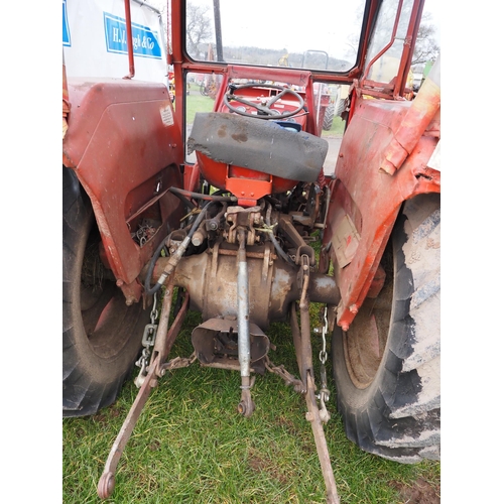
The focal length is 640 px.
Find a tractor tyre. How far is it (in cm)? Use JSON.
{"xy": [396, 347], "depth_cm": 203.4}
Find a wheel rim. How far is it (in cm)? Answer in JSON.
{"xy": [369, 335], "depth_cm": 262.0}
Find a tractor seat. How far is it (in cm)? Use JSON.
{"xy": [254, 150], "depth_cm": 223.4}
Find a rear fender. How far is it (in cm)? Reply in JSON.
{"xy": [372, 195], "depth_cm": 214.7}
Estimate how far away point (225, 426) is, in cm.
255.3
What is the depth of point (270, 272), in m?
2.530
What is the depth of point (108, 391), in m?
2.517
